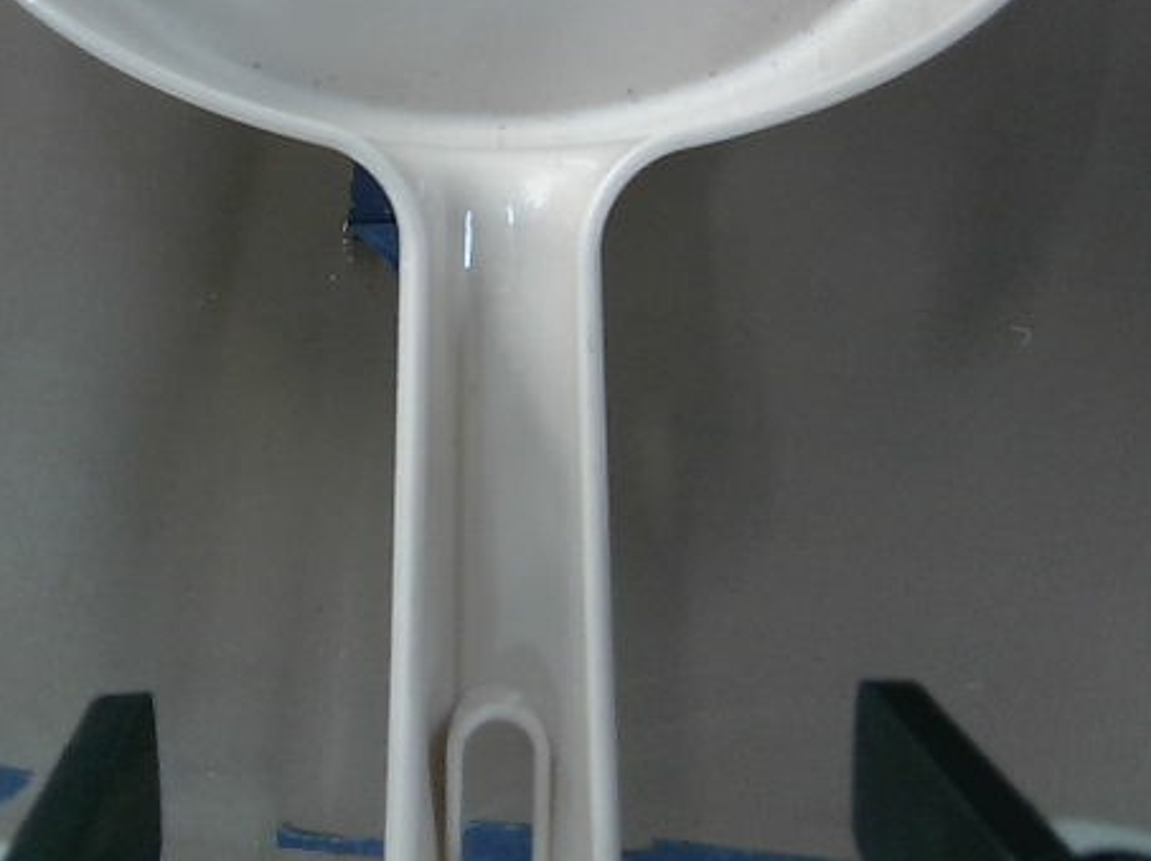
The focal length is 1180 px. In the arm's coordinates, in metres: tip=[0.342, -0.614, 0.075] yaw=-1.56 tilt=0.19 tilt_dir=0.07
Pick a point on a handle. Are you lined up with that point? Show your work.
Handle: pixel (501, 636)
Going straight down, the gripper lands at: (492, 697)
Gap right in the picture ~ 0.001 m
Gap up in the picture ~ 0.009 m
Picture right, in the arm's axes = (cos(yaw), sin(yaw)) = (cos(-1.56), sin(-1.56)) = (0.011, -1.000)
Picture up, in the arm's axes = (-sin(yaw), cos(yaw)) = (1.000, 0.011)
Move = gap right * picture right + gap up * picture up = 0.001 * (0.011, -1.000) + 0.009 * (1.000, 0.011) = (0.009, -0.001) m
Target = tip + move = (0.342, -0.614) + (0.009, -0.001) = (0.351, -0.615) m
Length of the move = sqrt(0.009**2 + (-0.001)**2) = 0.009 m
Lined up (within 0.02 m)? 0.009 < 0.02, so yes
